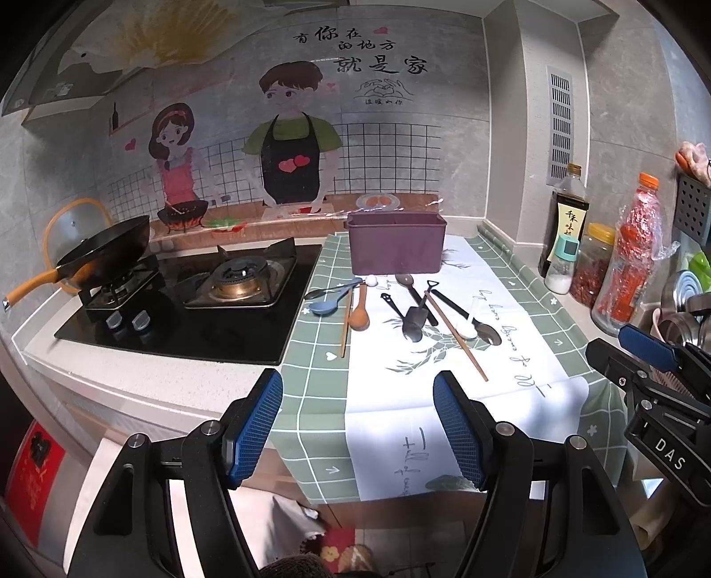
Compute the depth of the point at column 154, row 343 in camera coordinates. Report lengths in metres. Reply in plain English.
Along the camera's viewing axis, the point at column 154, row 343 is 0.371 metres out.
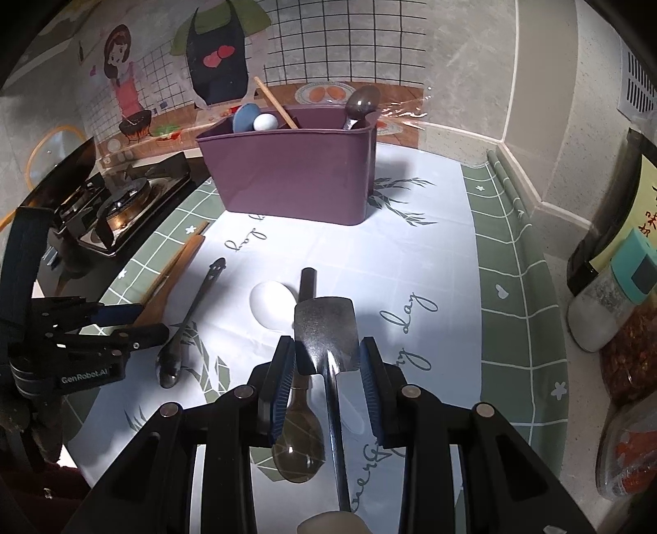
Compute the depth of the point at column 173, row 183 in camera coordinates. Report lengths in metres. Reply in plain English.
Along the camera's viewing axis, the point at column 173, row 183 is 0.355 metres out.
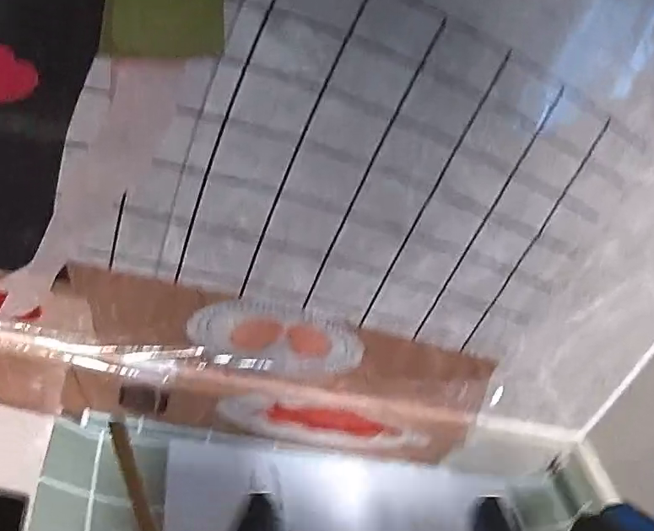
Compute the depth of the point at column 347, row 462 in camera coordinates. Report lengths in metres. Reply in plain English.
Along the camera's viewing axis, the point at column 347, row 462 is 0.378 metres out.
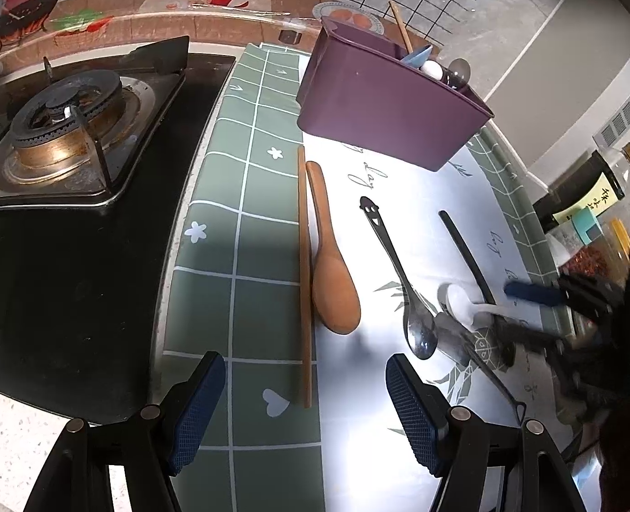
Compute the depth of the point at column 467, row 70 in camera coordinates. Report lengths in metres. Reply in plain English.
Along the camera's viewing axis, the point at column 467, row 70 is 0.248 metres out.
